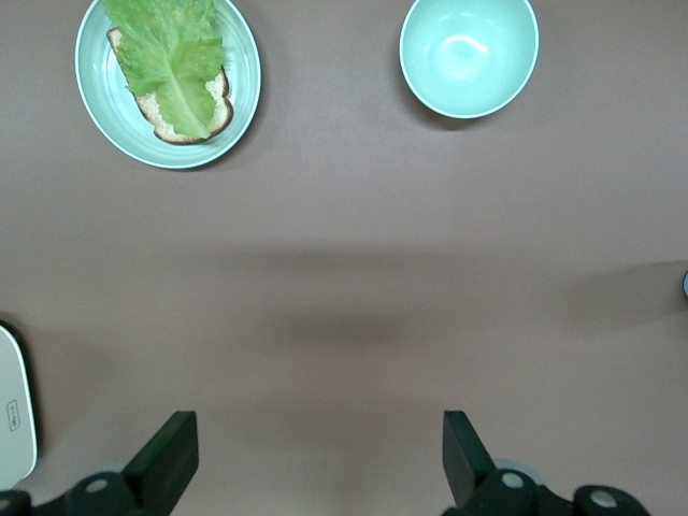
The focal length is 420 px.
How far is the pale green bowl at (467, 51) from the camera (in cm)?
40.8
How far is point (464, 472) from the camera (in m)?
0.120
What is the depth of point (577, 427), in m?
0.547
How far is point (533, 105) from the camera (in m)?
0.463
